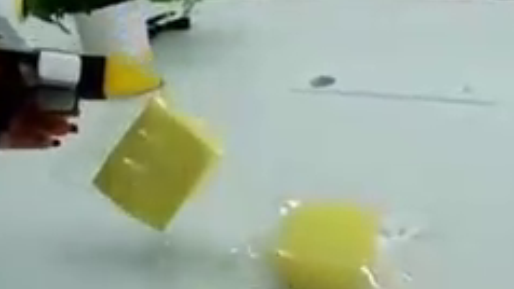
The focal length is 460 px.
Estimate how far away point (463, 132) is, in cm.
48.3
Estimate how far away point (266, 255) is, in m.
0.367
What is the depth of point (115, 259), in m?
0.386
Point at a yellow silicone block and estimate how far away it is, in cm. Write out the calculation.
Location: (165, 156)
Opposite edges: (123, 210), (191, 120)
Size in the image = sqrt((191 - 123)**2 + (210 - 120)**2) = 113 px
True size ~ 8.8 cm
Distance from the camera = focal length * true size / size in the image = 460 * 8.8 / 113 = 35.8 cm
